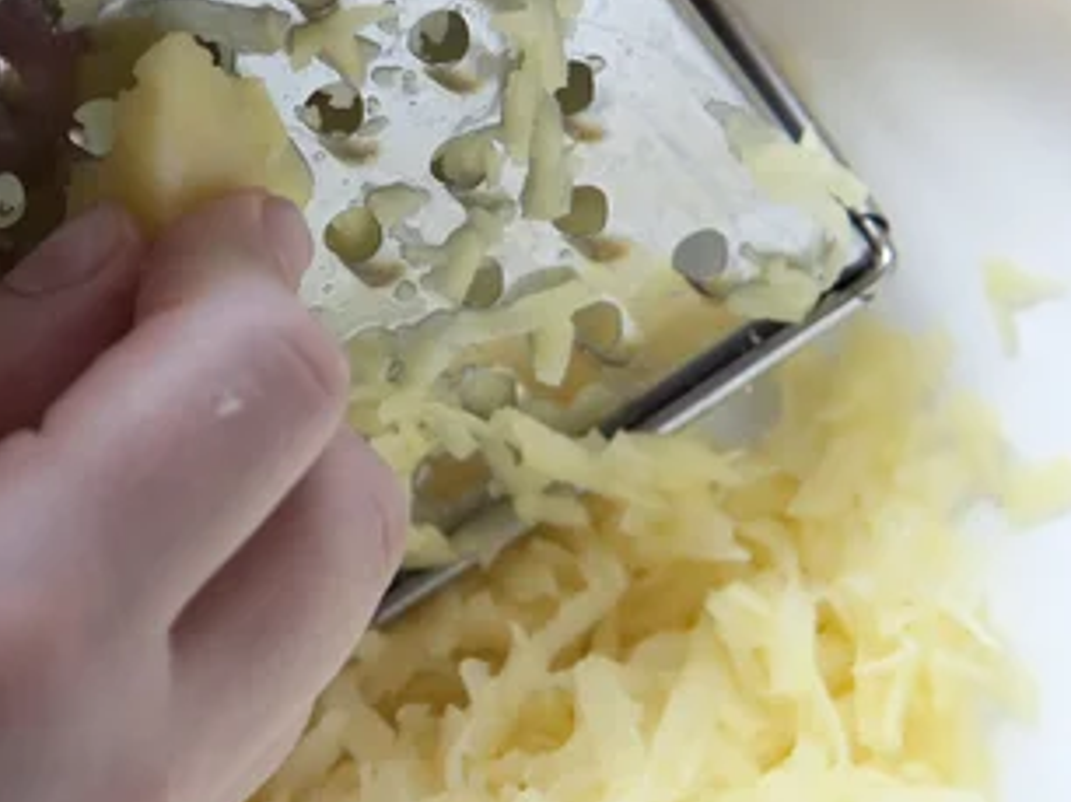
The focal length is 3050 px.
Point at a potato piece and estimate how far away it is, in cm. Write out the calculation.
Position in the image: (190, 141)
Endpoints: (78, 162), (285, 127)
Size in the image = sqrt((285 - 78)^2 + (162 - 127)^2) = 210 px
Real size: about 2.8 cm
Depth = focal length * real size / size in the image = 3050 * 2.8 / 210 = 40.7 cm
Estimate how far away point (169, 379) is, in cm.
35.4
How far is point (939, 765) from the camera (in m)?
0.531
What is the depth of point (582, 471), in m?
0.548
